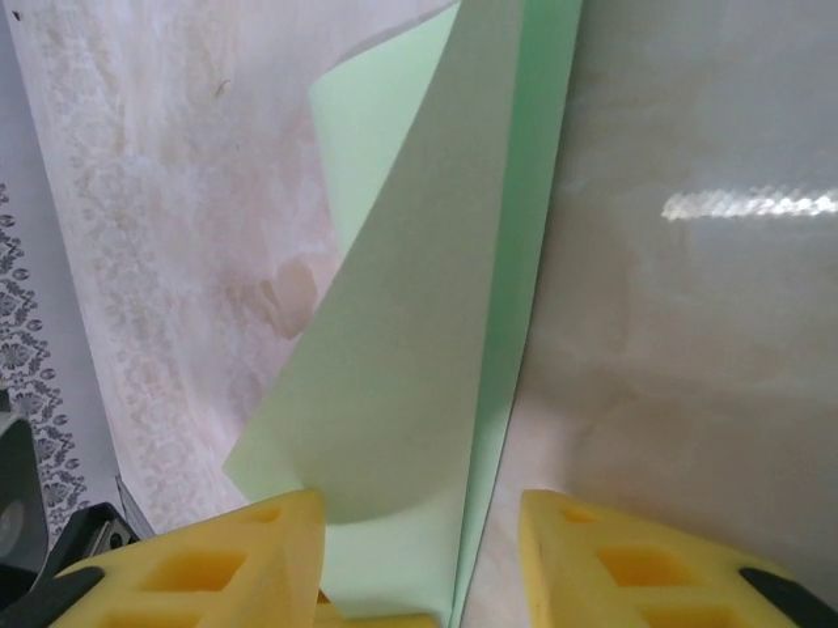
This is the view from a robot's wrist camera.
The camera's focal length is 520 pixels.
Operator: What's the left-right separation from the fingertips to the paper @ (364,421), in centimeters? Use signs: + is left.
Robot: +1.1
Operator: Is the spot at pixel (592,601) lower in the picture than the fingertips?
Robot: yes
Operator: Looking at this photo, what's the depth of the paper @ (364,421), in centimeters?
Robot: 9.3
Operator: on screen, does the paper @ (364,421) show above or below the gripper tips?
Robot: above
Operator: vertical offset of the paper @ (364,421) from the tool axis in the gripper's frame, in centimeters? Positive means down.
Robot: -1.5
